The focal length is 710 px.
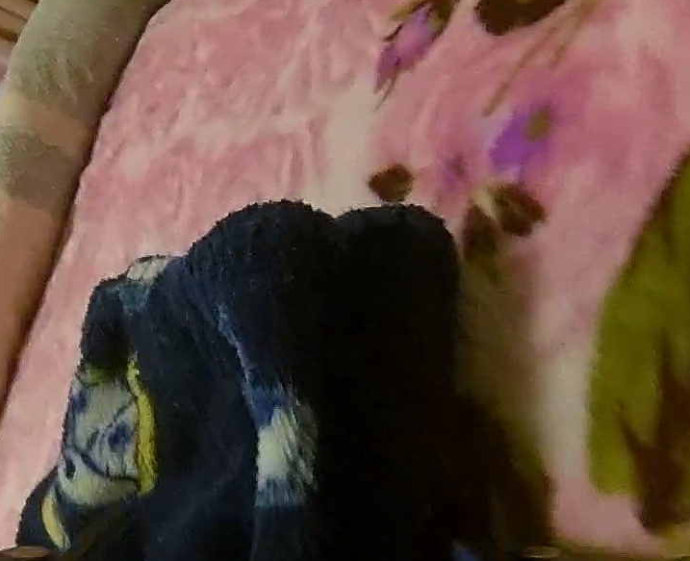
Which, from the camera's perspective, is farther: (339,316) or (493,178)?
(493,178)

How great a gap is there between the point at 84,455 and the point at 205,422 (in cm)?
7.1

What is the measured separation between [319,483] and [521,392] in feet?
0.179

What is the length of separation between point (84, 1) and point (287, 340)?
0.703 meters

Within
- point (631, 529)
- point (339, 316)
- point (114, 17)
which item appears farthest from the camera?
point (114, 17)

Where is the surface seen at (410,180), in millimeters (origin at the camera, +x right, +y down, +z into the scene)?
(21, -31, 223)

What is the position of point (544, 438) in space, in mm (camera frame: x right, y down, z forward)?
(43, 33, 147)

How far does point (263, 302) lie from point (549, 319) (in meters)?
0.066

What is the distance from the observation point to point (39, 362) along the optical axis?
584mm

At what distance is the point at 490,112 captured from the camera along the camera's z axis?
0.202 meters

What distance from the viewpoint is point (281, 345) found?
0.446 ft

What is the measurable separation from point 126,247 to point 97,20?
1.243 feet

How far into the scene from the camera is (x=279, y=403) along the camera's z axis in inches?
5.29

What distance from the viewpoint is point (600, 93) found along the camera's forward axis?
0.549 ft

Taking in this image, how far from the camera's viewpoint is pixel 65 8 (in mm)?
698

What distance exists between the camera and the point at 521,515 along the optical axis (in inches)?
5.65

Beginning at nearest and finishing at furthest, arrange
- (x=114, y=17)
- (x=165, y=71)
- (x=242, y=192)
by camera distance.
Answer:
1. (x=242, y=192)
2. (x=165, y=71)
3. (x=114, y=17)

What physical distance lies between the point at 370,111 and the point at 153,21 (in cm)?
51.5

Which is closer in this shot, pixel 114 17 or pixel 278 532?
pixel 278 532

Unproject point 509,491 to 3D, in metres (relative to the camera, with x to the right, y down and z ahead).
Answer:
(0.037, 0.045, 0.149)

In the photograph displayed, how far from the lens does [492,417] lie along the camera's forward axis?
16.2cm

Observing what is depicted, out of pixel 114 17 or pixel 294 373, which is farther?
pixel 114 17

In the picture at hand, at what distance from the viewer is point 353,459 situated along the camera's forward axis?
0.132m
